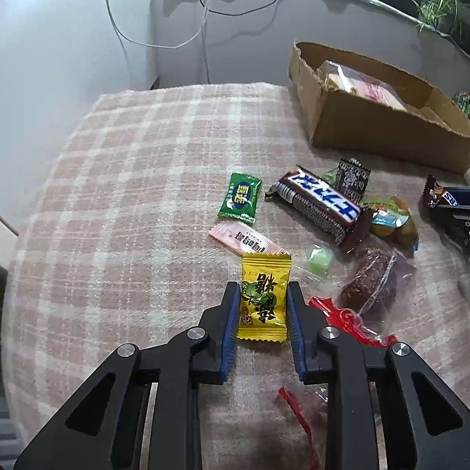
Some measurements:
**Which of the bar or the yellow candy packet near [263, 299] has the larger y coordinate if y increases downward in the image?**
the yellow candy packet

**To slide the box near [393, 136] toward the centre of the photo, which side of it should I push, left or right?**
right

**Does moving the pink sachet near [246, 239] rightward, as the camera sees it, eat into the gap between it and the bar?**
yes

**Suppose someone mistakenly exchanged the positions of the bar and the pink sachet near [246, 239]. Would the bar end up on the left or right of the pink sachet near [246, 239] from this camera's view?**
left

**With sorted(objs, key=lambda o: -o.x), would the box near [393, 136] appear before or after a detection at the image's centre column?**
before

